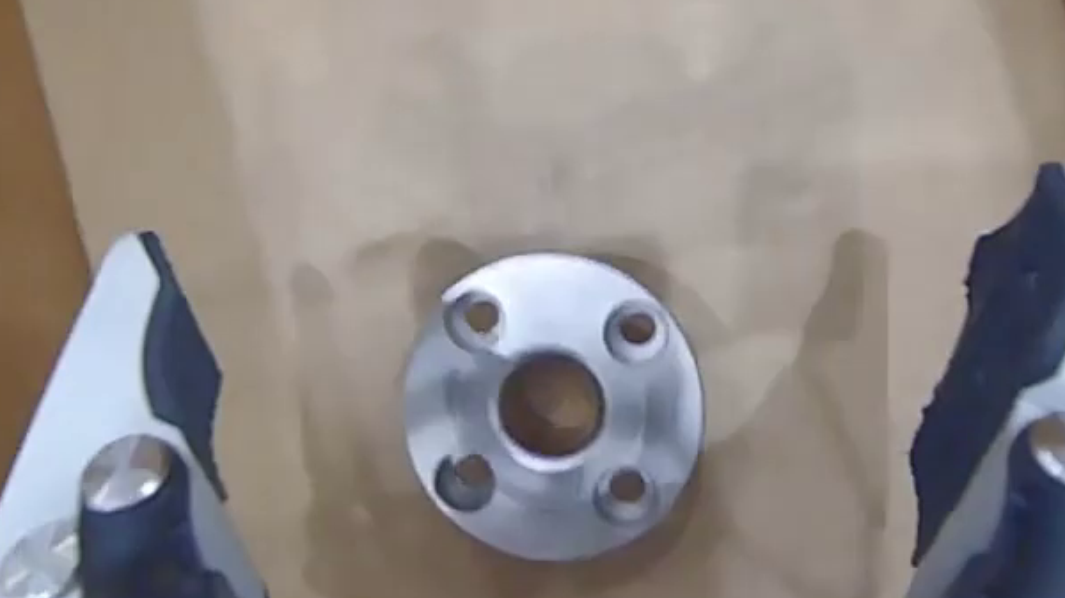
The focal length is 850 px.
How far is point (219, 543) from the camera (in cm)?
8.3
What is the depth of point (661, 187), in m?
0.172
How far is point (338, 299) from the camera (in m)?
0.177
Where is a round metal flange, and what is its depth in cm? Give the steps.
Pixel: (549, 380)
Edge pixels: (554, 252), (554, 559)
Size in the image = 559 - 252 = 307 px
True size: about 5.7 cm
Depth = focal length * true size / size in the image = 850 * 5.7 / 307 = 15.8 cm
